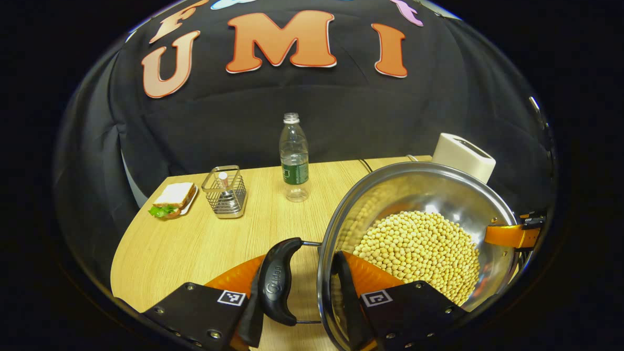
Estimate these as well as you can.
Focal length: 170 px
| estimated depth of the black side handle at (277, 283) | 3.3 in |
| larger camera distance the steel pot at (418, 194) or the point at (223, 201) | the point at (223, 201) |
| less depth (the point at (182, 173) vs the plate at (187, 207)) | the plate at (187, 207) |
